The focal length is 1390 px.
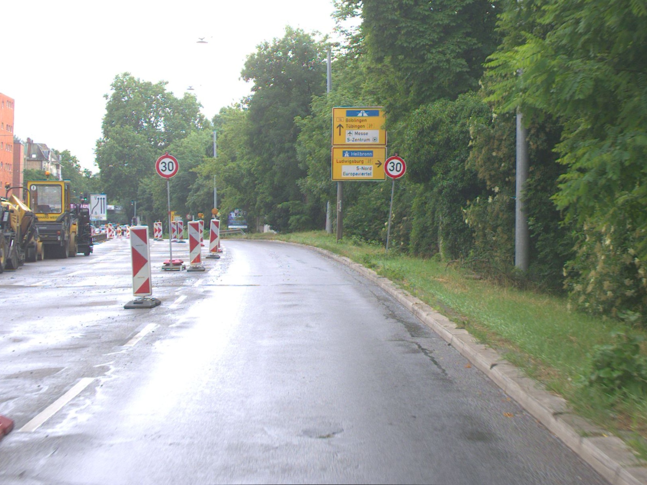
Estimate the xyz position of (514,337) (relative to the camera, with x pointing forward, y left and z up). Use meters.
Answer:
(14.72, -2.03, -1.00)

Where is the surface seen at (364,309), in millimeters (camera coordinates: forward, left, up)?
(20153, -598, -975)

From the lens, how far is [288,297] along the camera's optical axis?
2285 centimetres

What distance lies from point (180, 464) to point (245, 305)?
12808 mm

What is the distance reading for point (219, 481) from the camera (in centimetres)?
766

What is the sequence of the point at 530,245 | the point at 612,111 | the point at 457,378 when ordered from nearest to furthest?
the point at 457,378 < the point at 612,111 < the point at 530,245

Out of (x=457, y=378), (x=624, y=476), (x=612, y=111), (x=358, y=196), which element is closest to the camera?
(x=624, y=476)

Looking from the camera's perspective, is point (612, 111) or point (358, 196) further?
point (358, 196)

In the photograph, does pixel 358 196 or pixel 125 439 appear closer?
pixel 125 439

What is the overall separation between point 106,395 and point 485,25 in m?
36.4

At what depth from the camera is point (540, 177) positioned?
31690 millimetres

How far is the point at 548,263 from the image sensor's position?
31.7m

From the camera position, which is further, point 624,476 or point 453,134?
point 453,134

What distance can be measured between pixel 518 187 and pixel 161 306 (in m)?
13.2

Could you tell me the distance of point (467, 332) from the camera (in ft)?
50.9

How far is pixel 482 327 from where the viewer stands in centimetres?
1537

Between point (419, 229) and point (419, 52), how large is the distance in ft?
29.5

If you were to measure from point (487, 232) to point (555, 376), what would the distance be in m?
24.8

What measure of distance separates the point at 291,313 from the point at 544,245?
14509 millimetres

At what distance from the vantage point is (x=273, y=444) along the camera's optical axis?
8851 millimetres

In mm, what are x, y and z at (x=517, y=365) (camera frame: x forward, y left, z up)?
(12320, -1722, -1087)

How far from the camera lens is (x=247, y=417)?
9.80 meters

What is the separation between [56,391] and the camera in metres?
11.3
